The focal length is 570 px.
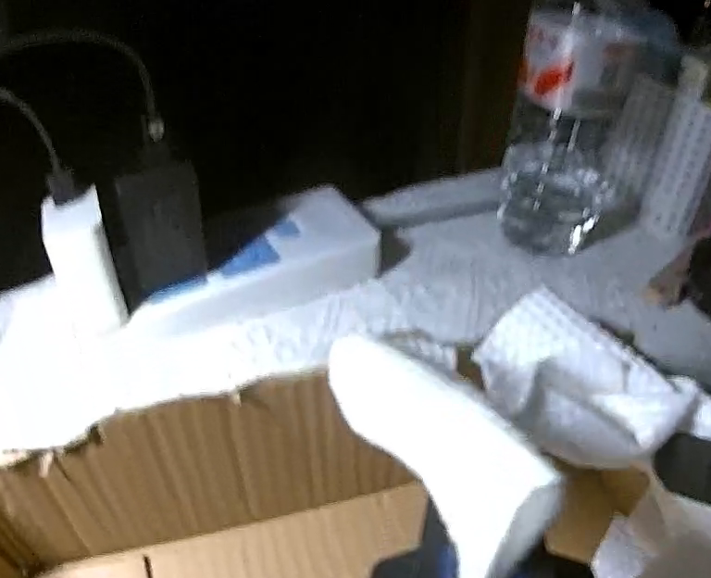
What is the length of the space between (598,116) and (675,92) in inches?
3.89

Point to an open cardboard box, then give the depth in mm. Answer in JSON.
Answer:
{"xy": [183, 505], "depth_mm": 188}

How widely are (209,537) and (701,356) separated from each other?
0.918 feet

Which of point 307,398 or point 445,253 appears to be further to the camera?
point 445,253

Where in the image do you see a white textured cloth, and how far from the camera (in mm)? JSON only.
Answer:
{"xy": [455, 440], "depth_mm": 97}

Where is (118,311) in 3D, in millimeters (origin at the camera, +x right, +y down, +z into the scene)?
(-117, 7, 262)

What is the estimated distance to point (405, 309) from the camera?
311 mm

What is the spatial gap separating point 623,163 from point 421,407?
37.1 cm

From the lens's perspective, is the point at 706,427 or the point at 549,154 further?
the point at 549,154

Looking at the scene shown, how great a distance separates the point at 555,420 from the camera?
0.459ft

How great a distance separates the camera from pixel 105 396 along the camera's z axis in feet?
0.853

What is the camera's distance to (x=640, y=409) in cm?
14.1

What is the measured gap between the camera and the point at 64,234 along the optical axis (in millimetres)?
229

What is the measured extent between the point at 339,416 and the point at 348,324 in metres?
0.112

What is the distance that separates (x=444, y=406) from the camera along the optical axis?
0.105m

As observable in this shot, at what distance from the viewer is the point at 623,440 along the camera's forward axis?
137mm

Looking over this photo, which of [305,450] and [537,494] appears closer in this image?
[537,494]

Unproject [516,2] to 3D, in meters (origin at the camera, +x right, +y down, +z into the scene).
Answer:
(0.231, -0.473, 0.811)

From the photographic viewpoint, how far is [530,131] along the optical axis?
0.322 meters
